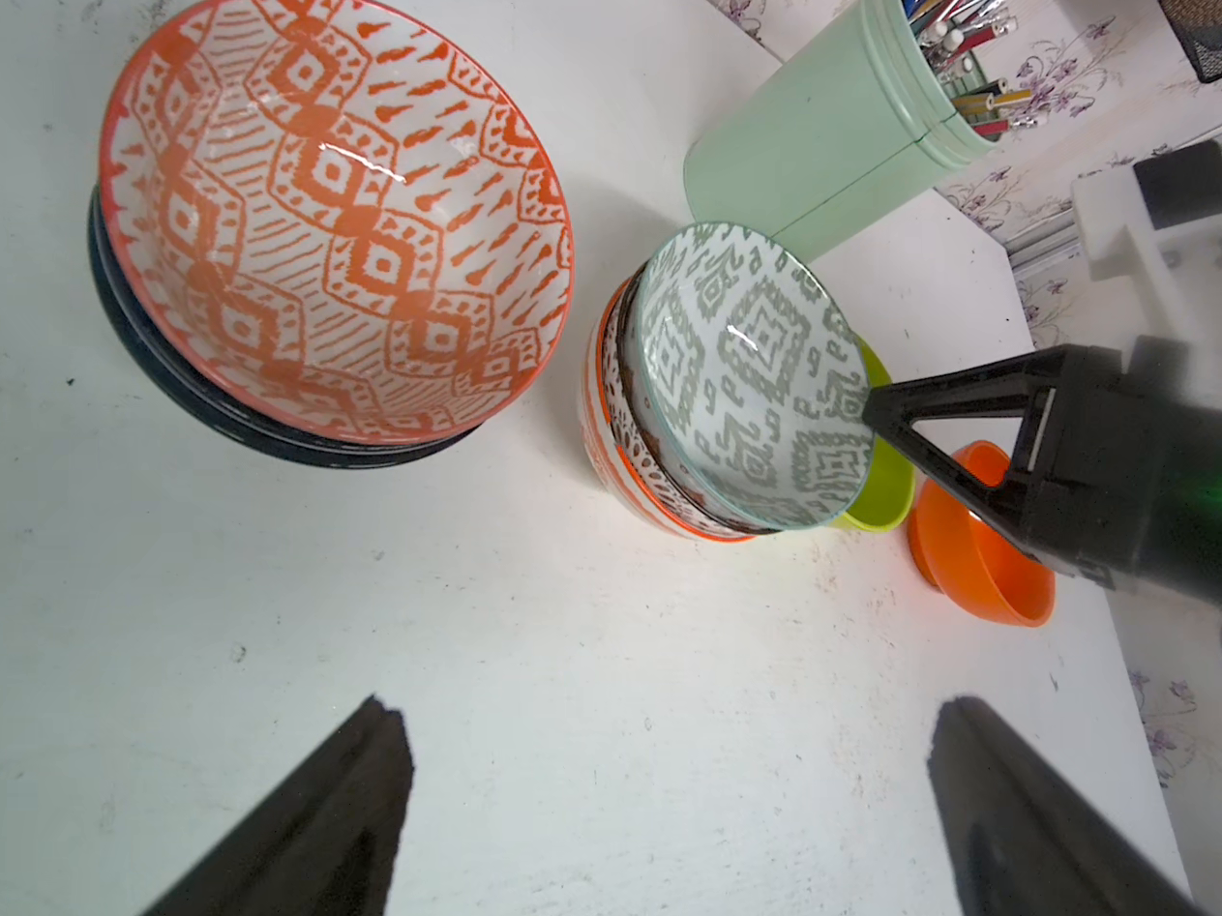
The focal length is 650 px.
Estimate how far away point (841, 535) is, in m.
0.397
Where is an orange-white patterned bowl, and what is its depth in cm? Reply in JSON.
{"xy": [336, 202], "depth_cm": 20.9}
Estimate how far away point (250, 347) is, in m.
0.179
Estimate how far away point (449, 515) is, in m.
0.246
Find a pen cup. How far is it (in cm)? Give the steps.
Pixel: (846, 133)
Edges: (693, 210), (929, 66)
Size in the image = √((929 − 693)² + (210 − 66)²) = 276 px
True size ≈ 15.2 cm
Distance from the camera = focal length × true size ÷ size in the image = 650 × 15.2 ÷ 276 = 35.8 cm
